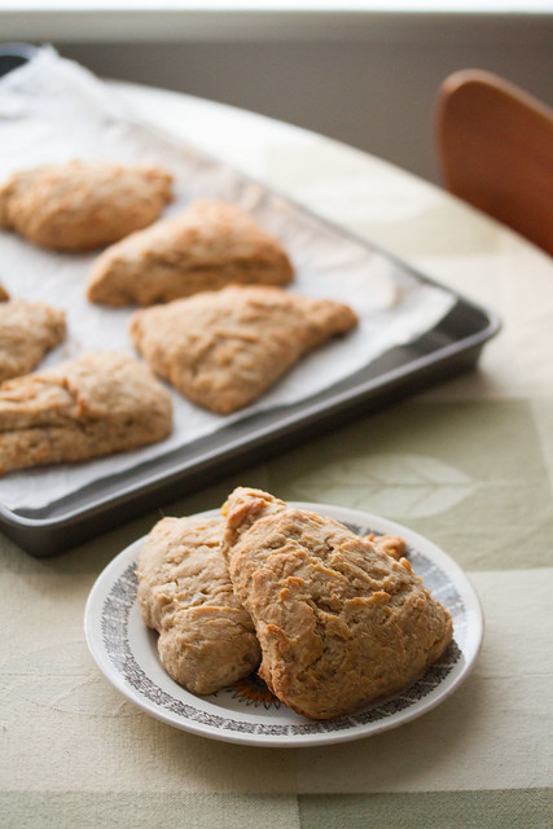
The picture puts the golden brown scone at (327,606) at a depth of 639 mm.
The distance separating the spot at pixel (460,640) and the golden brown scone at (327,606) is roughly 71 mm.
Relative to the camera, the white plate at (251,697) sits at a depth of 659 mm.
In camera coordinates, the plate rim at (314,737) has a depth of 624 mm.
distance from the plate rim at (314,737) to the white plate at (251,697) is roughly 45 mm
